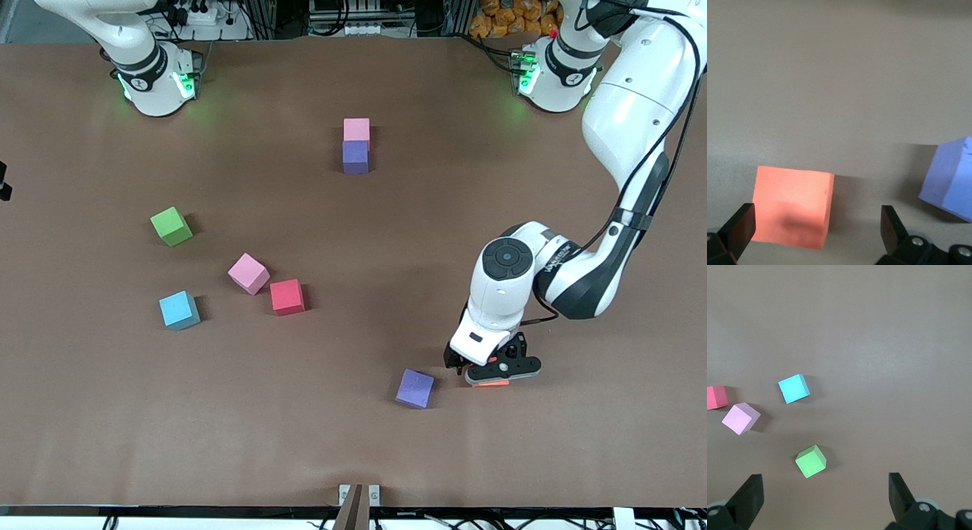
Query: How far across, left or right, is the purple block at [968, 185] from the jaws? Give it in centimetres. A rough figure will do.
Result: 12 centimeters right.
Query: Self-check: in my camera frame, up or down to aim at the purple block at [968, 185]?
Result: Up.
